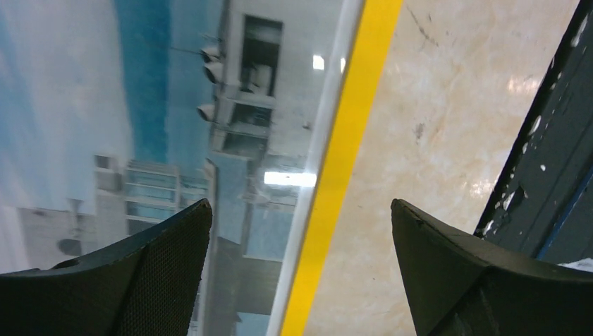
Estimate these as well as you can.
**Based on this photo, what's the distance between the surface at (566, 16) and the surface at (295, 107)? I need it in cm. Number only.**
18.3

**Based on this photo, what's the distance between the surface at (243, 152) and the surface at (259, 229)? I need it in cm. Number only.**
6.7

**Based on this photo, what's the distance between the surface at (348, 193) and the surface at (15, 123)? I need it in cm. Number only.**
23.1

**For this image, determine the depth of the surface at (248, 279). I need it in cm. Number only.**
26.3

